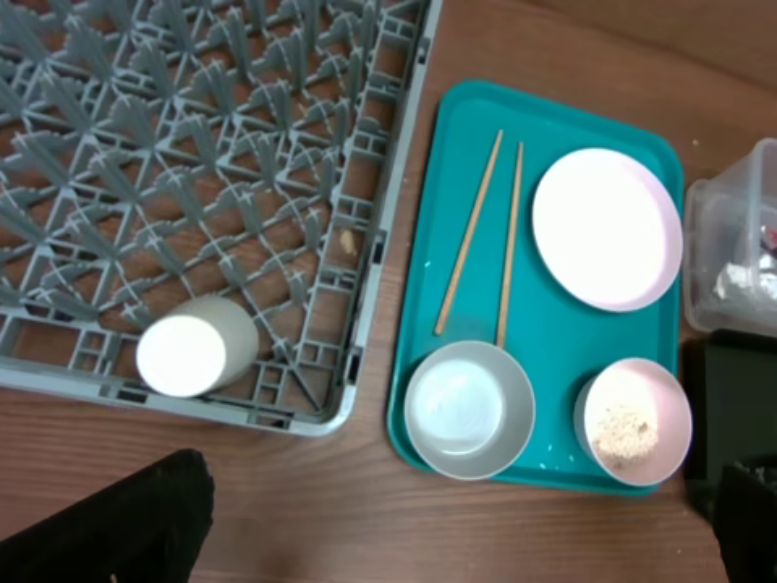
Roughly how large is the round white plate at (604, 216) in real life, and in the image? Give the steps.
Physical size: about 18.6 cm
Opposite edges: (569, 154), (645, 304)
Size in pixels = sqrt((645 - 569)^2 + (304 - 154)^2) = 168 px
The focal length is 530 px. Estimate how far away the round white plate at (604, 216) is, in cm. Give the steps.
Distance = focal length * physical size / size in pixels = 530 * 18.6 / 168 = 58.7 cm
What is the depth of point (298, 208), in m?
0.487
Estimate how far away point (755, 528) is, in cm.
8.3
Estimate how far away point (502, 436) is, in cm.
49.8
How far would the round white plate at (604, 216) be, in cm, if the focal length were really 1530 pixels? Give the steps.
Distance = focal length * physical size / size in pixels = 1530 * 18.6 / 168 = 169.4 cm
